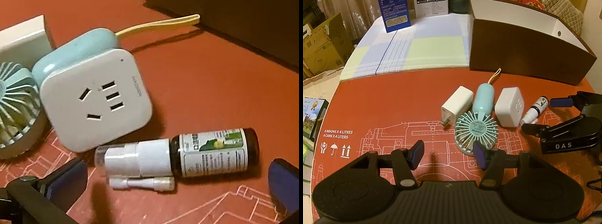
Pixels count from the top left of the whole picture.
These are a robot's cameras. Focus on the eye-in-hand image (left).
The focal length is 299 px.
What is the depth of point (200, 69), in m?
0.22
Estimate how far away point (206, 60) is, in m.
0.22
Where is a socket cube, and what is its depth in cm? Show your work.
Location: (95, 100)
Edges: (50, 119), (143, 82)
Size in pixels = √((143 − 50)² + (119 − 82)²) = 100 px
Real size ≈ 5.6 cm
Distance from the camera = focal length × real size / size in pixels = 299 × 5.6 / 100 = 16.7 cm
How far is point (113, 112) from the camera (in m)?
0.16
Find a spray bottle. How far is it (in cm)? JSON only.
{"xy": [183, 154], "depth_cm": 15.2}
